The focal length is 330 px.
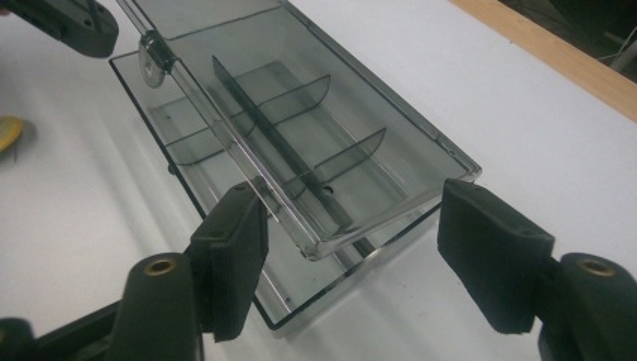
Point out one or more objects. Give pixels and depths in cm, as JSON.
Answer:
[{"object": "raised lid", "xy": [301, 136], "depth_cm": 22.8}]

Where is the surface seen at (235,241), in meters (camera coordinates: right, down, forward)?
(-0.018, 0.013, 0.070)

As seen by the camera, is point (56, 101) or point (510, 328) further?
point (56, 101)

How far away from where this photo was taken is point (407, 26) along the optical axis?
31.9 cm

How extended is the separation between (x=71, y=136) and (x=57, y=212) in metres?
0.058

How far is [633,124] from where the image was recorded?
0.887 feet

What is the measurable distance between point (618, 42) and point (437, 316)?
70.71 inches

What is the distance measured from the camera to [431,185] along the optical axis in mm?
198

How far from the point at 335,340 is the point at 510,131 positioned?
20.4 cm

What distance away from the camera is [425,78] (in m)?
0.277

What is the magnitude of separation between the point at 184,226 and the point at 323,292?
0.323 ft

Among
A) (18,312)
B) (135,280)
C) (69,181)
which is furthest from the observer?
(69,181)

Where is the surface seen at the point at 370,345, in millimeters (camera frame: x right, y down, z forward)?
(26, 82, 161)

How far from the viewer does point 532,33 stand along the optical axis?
370mm

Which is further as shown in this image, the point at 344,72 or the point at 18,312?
the point at 344,72

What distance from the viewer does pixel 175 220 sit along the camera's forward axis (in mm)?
187

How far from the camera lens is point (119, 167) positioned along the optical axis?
0.203 meters

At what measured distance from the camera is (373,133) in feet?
0.726
